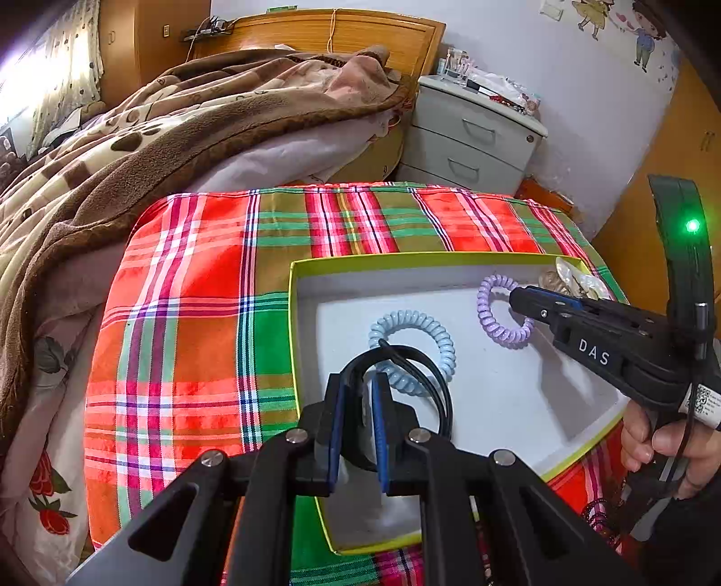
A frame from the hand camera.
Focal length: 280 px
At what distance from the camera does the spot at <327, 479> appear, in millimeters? ~62mm
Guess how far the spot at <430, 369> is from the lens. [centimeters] ~15cm
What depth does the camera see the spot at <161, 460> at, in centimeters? ~10cm
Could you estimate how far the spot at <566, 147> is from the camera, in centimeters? ~79cm
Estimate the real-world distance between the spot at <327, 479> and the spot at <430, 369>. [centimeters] ~10cm
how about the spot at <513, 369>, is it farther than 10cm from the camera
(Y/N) Y
